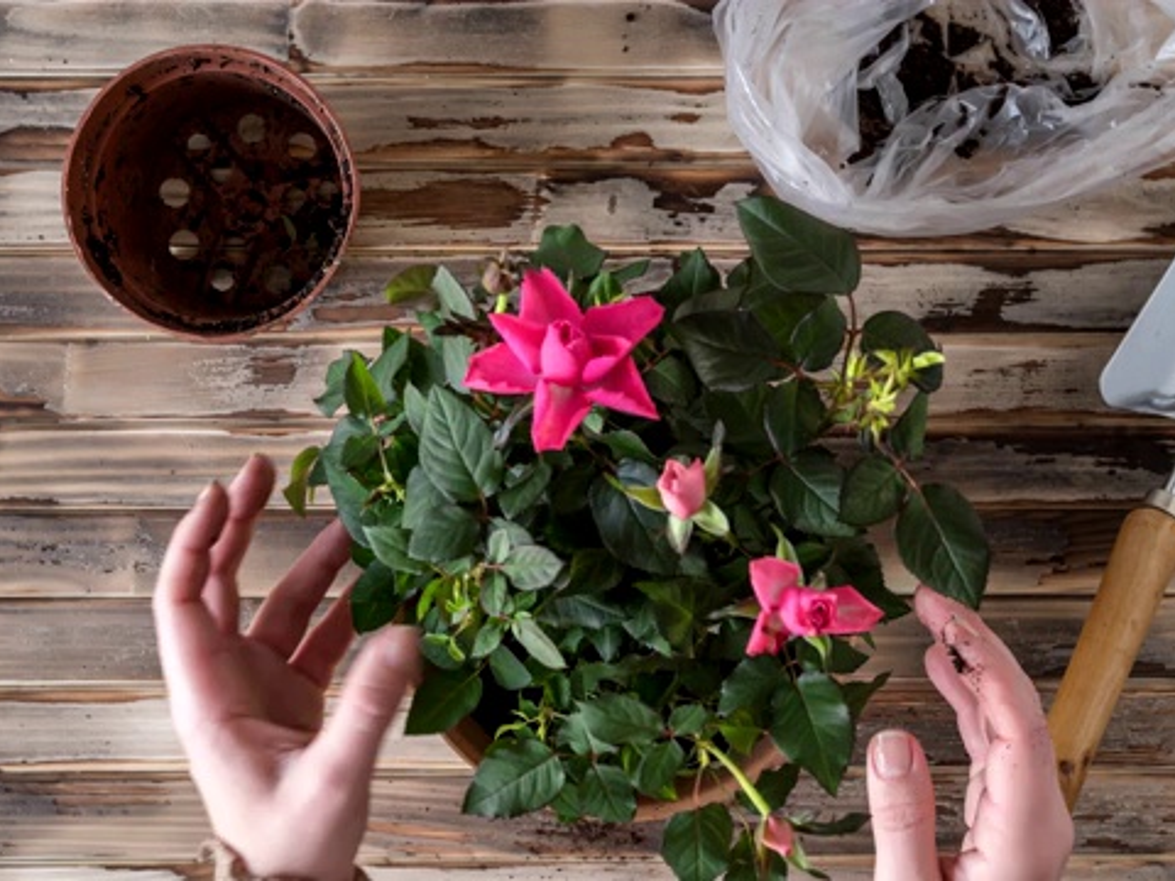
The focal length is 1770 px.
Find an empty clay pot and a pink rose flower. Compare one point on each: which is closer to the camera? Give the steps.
Empty clay pot: at (209, 192), depth ≈ 76.3 cm
Pink rose flower: at (566, 358), depth ≈ 49.3 cm
Depths: 49.3 < 76.3
Answer: pink rose flower
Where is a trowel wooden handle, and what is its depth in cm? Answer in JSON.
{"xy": [1112, 639], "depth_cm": 70.5}
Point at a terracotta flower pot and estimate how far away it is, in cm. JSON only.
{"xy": [647, 806], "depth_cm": 64.0}
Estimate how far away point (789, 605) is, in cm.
52.5
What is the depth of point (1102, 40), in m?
0.743
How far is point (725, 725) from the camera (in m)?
0.597
